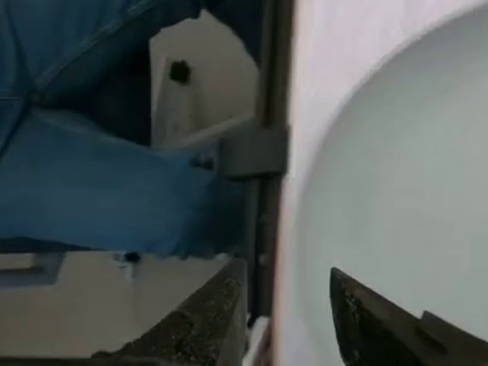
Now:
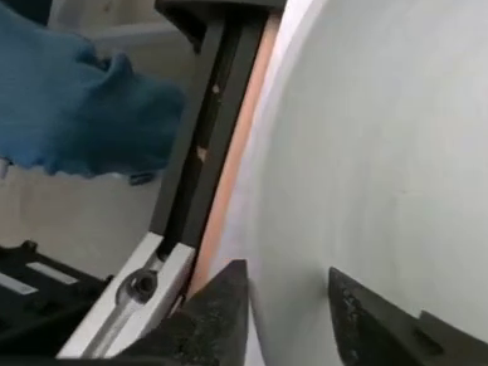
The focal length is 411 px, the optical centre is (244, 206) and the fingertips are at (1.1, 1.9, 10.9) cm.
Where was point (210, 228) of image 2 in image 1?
[275, 279]
